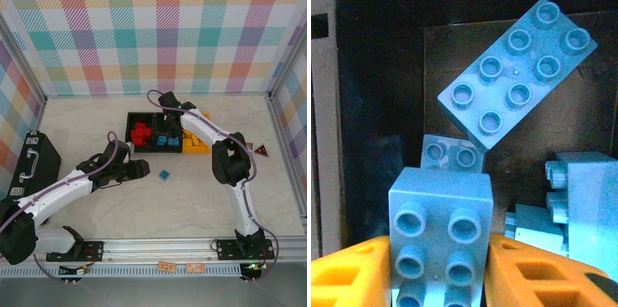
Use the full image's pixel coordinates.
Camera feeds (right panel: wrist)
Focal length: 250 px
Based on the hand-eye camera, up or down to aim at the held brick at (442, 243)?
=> Up
